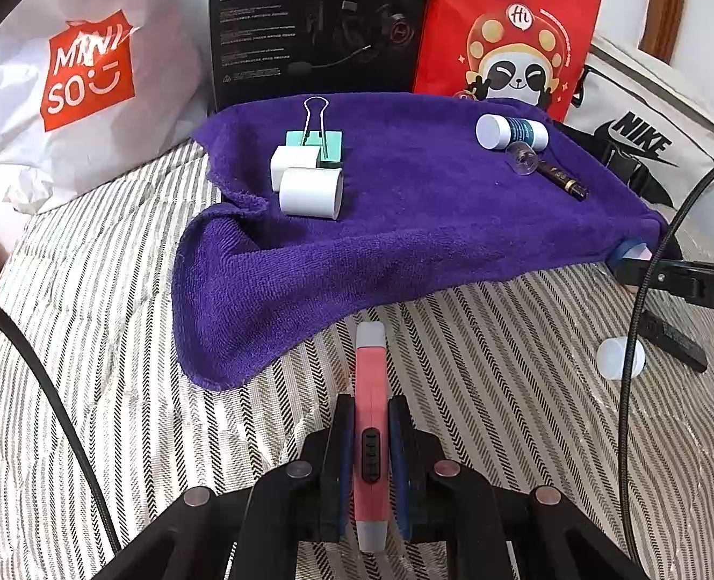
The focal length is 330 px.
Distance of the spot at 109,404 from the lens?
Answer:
11.4 cm
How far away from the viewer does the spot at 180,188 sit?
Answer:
22.1 cm
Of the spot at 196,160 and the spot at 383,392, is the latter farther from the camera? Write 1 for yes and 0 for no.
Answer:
0
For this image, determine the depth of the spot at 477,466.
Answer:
10.9 cm
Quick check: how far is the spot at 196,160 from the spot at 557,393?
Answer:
31.1 cm
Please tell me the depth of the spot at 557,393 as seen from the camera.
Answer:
13.0 cm
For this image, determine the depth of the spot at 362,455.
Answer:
10.0 cm
